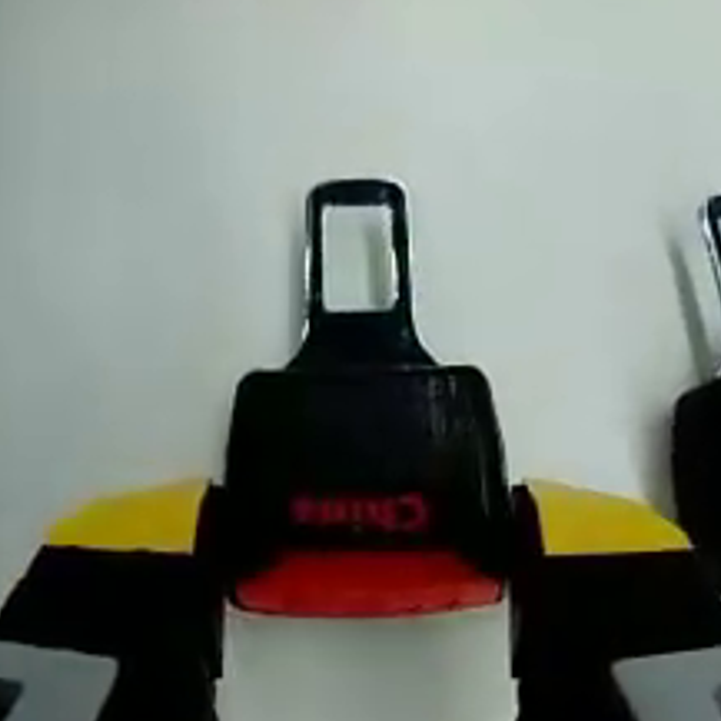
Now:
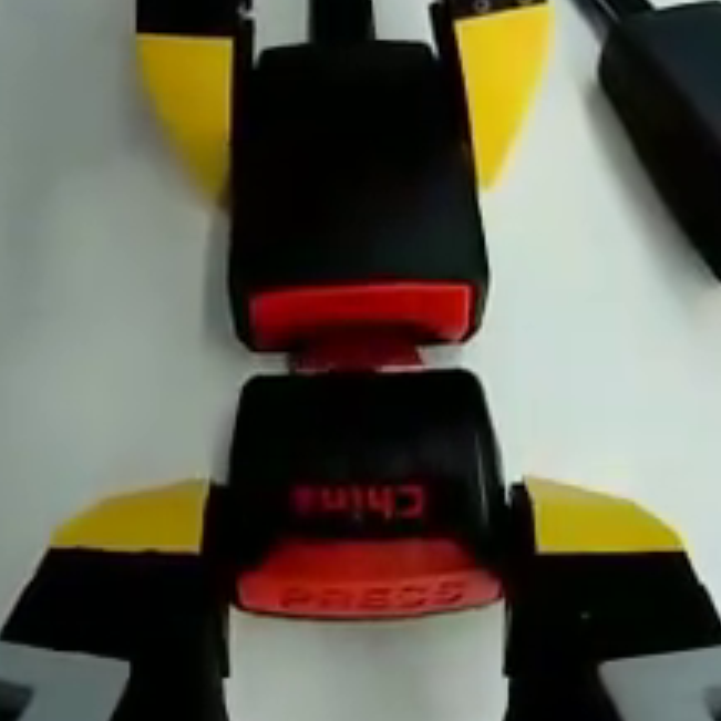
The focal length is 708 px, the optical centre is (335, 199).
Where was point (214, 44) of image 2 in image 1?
out of view
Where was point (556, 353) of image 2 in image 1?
out of view
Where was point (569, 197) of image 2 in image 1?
out of view
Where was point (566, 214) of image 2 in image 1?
out of view
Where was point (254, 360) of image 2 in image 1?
out of view
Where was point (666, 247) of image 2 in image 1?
out of view
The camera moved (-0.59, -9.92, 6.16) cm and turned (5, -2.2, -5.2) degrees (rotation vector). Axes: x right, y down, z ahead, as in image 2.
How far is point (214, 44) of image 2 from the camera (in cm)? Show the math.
Match in image 1: out of view, so can't triangulate
Depth by eye ≈ 14.0 cm
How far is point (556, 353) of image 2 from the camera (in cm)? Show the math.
Match in image 1: out of view, so can't triangulate
Depth by eye ≈ 15.5 cm
